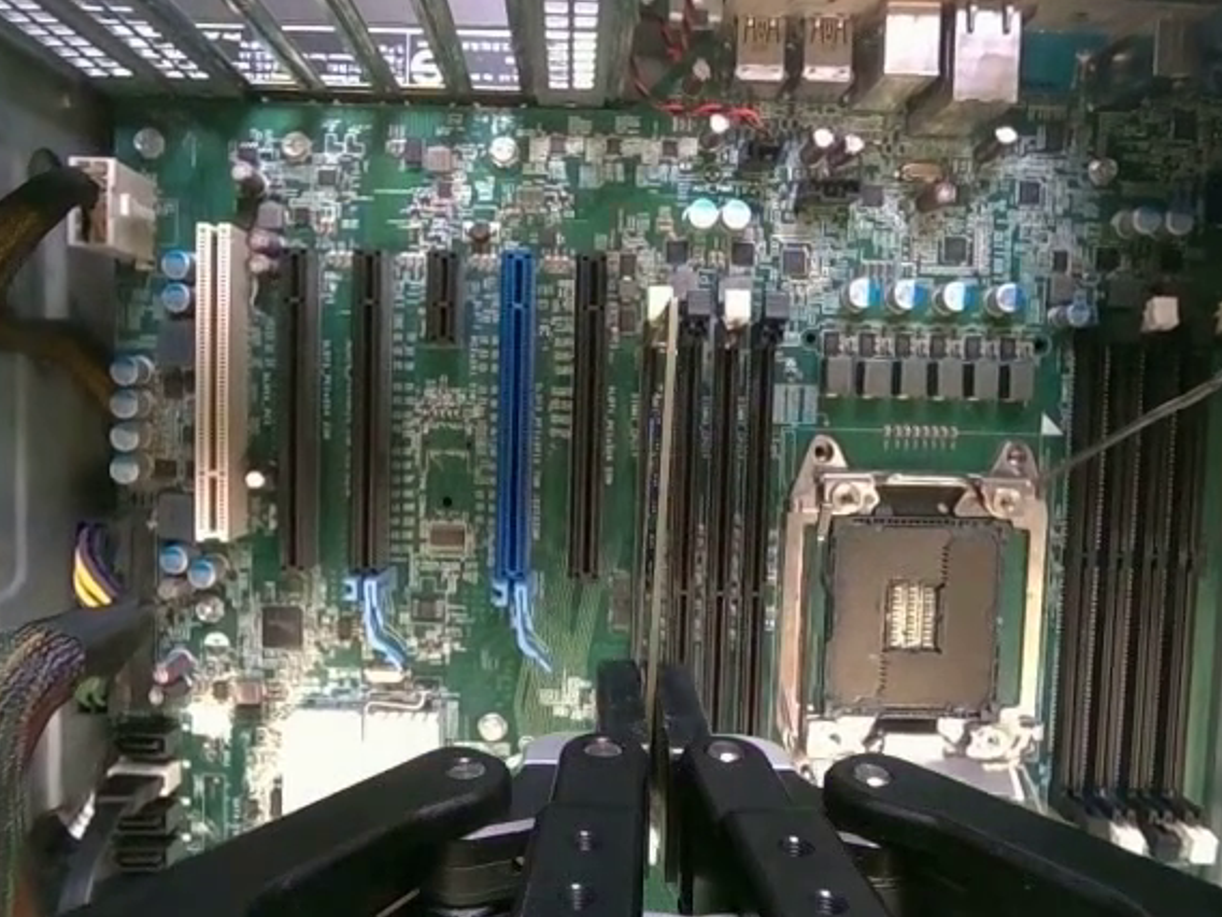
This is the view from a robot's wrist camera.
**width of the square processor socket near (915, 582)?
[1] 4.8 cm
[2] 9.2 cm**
1

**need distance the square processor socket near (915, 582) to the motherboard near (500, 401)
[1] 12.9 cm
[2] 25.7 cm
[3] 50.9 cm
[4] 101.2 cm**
1

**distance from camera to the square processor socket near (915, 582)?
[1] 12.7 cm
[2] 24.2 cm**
2

